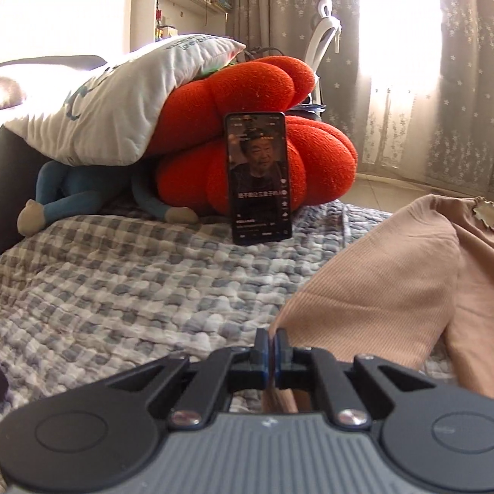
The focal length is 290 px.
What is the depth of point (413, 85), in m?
1.46
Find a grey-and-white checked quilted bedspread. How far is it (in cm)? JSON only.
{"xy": [94, 297], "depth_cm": 26.7}
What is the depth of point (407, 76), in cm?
143.5
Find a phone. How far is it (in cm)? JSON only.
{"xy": [257, 155], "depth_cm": 32.6}
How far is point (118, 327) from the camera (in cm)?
23.5
